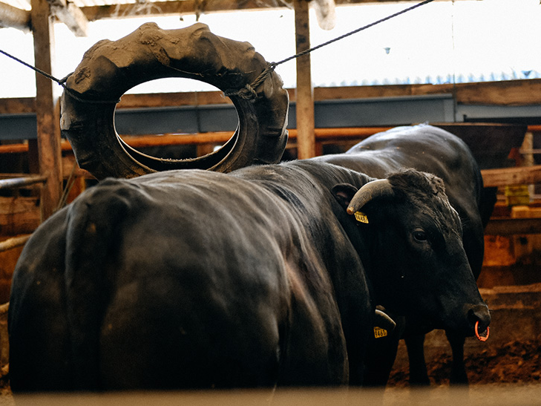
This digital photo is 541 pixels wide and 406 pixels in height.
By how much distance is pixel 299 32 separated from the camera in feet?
15.3

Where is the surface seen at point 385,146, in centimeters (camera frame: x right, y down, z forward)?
(82, -40, 411)

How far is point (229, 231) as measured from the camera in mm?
1336

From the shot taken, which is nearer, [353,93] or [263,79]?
[263,79]

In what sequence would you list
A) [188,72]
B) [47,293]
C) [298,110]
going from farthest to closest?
1. [298,110]
2. [188,72]
3. [47,293]

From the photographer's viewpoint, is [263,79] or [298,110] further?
[298,110]

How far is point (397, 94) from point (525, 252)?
83.6 inches

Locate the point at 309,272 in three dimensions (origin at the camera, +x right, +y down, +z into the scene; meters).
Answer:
(0.12, 0.20, 1.69)

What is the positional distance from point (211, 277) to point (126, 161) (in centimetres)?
179

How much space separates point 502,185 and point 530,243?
1.15 m

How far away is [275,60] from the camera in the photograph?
20.1 feet

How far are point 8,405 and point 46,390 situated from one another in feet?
9.09

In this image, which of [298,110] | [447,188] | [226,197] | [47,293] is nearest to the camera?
[47,293]

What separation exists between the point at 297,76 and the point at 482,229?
6.14 ft

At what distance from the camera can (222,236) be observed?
1.31 meters

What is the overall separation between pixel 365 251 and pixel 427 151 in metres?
2.02

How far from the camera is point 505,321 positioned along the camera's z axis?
467cm

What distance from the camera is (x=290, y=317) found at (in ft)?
4.79

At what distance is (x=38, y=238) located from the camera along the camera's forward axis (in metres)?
1.32

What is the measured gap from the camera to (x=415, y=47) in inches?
252

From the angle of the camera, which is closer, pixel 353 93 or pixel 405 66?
pixel 353 93

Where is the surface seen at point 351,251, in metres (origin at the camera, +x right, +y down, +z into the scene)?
(0.29, 0.18, 2.08)

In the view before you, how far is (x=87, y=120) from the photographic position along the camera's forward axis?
110 inches
